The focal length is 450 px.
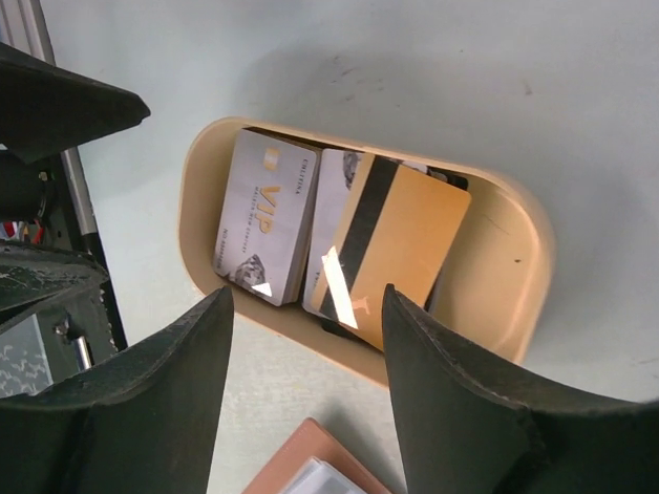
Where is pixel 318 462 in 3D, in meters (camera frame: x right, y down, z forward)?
(-0.006, 0.119, 0.249)

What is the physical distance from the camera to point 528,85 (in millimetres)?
195

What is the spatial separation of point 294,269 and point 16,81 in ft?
0.507

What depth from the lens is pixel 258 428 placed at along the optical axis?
30.5cm

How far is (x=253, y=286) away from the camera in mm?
255

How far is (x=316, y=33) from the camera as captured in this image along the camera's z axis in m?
0.242

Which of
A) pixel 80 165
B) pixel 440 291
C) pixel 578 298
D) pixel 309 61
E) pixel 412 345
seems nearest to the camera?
pixel 412 345

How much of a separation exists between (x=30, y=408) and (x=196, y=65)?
0.290 metres

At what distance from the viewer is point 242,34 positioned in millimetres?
268

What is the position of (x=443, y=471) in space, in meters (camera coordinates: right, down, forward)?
(0.021, 0.041, 0.084)

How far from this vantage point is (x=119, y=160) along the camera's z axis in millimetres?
346

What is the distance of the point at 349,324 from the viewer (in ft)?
0.750

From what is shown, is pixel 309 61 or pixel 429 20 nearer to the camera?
pixel 429 20

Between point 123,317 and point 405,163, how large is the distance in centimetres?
28.3

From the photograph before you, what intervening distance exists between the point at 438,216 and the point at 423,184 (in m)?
0.016

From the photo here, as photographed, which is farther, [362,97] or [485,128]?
[362,97]

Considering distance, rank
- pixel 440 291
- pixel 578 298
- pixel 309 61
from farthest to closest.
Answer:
pixel 309 61, pixel 440 291, pixel 578 298

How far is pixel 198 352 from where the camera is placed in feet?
0.332

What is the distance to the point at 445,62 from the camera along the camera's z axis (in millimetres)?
211

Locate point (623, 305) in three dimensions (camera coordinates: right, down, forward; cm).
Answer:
(12.0, 2.4, 18.8)

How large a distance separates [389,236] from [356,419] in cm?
11.8

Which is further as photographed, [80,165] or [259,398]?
[80,165]

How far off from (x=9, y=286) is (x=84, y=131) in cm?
9.5
